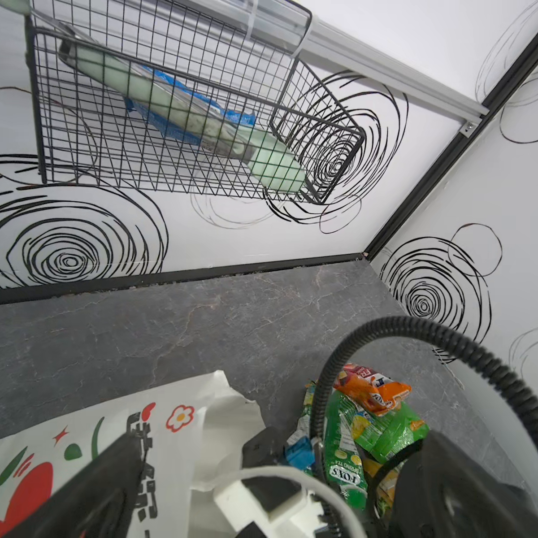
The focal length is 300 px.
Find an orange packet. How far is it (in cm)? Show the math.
Position in the image: (380, 395)
Edge pixels: (364, 407), (378, 372)
Size in the image = √((378 - 364)² + (407 - 372)²) = 38 px
Physical size ≈ 5.9 cm
Distance from the camera = focal length × physical size / size in the image = 300 × 5.9 / 38 = 46.6 cm
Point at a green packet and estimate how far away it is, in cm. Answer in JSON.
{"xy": [383, 434], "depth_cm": 49.8}
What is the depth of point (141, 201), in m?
0.47
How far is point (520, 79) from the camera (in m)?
0.61
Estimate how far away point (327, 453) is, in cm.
42.3
